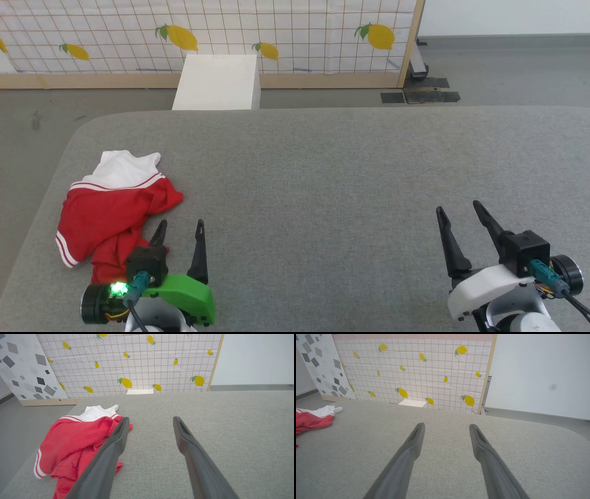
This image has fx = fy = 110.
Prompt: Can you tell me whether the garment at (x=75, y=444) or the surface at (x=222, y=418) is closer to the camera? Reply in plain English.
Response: That's the garment at (x=75, y=444).

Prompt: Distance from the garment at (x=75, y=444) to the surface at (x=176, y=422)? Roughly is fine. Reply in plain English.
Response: Estimated: 7 in.

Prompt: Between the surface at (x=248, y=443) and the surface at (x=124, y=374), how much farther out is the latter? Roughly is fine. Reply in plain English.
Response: I'd say 26 in.

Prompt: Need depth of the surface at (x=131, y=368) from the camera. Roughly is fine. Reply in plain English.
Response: About 33 in.

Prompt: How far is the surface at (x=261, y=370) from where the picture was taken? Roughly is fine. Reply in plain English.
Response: Looks like 39 in.

